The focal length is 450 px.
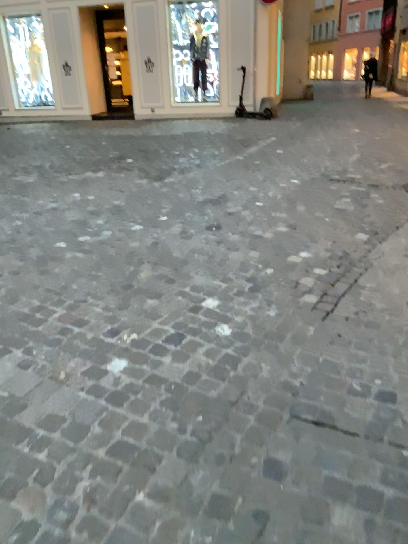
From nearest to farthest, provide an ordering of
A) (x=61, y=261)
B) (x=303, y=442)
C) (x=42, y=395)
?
(x=303, y=442), (x=42, y=395), (x=61, y=261)

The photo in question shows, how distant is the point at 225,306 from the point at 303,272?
69 centimetres

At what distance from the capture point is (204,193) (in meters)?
4.78

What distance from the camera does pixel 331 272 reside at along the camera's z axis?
117 inches

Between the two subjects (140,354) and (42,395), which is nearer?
(42,395)

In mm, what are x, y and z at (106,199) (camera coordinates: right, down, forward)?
(-1024, -701, 4773)

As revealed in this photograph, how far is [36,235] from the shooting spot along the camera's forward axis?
3.88 meters

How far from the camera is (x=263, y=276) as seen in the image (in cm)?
293

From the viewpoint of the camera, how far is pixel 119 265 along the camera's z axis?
10.3ft

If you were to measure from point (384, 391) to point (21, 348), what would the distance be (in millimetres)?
1692

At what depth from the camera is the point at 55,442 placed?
1.67m

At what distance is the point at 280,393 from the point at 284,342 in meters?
0.40

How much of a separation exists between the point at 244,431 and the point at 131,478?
17.5 inches

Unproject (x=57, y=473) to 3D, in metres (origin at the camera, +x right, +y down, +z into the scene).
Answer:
(-0.50, 0.71, 1.54)

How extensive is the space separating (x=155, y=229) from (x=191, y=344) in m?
1.75

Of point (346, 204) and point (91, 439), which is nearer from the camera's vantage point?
point (91, 439)

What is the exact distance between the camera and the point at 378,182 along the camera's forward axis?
4984 millimetres

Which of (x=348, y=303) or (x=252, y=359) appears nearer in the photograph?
(x=252, y=359)

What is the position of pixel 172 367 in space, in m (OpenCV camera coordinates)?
(-0.14, 0.46, 2.06)

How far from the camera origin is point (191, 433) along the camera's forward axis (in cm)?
170

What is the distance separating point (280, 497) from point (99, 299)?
1.60 meters

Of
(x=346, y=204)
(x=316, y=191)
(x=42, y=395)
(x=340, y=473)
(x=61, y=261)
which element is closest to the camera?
(x=340, y=473)

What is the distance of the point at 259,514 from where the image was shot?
1.37m
